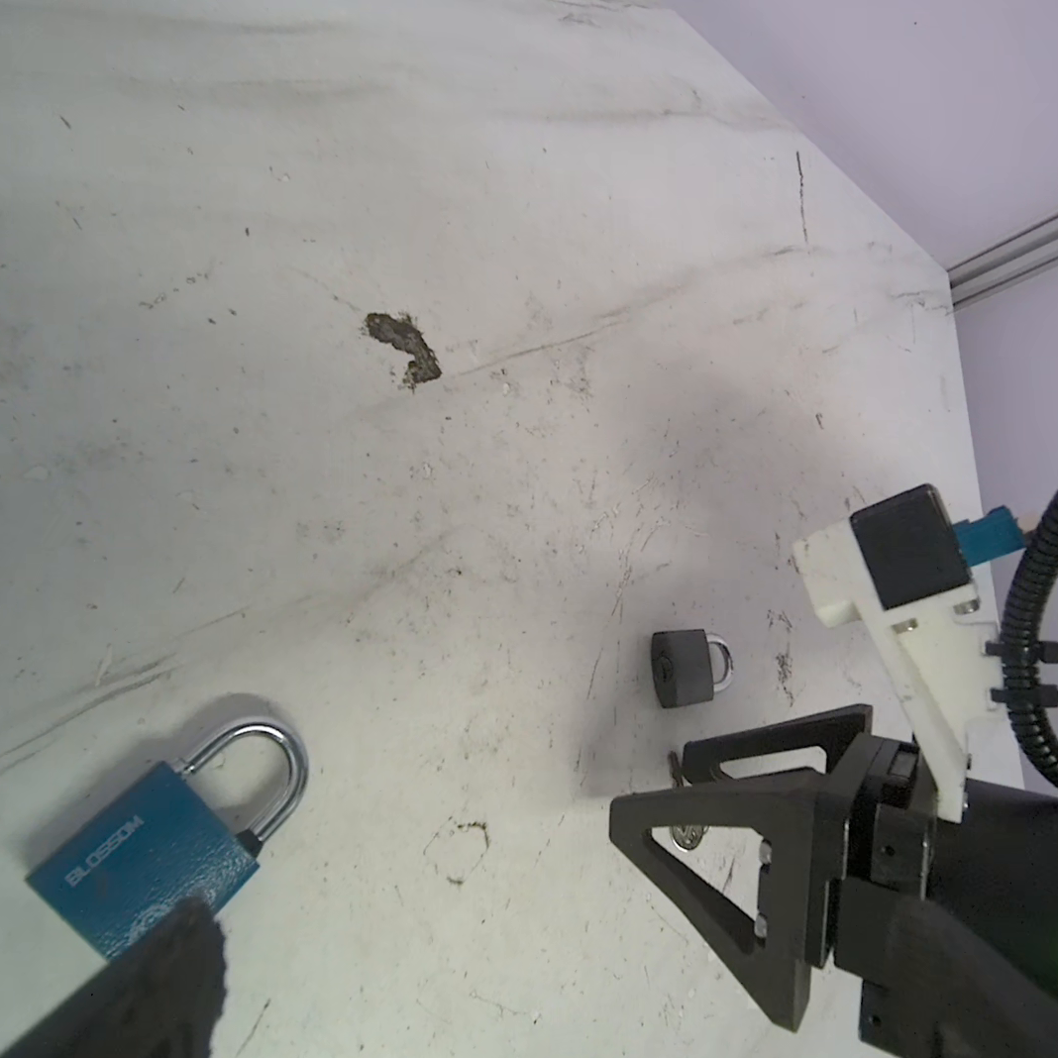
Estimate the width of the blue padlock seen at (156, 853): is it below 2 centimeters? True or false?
False
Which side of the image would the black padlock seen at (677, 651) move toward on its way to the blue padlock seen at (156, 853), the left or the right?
Left
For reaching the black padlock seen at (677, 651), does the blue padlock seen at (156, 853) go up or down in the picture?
Up
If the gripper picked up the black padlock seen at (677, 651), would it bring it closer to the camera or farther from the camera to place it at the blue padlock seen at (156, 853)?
Closer
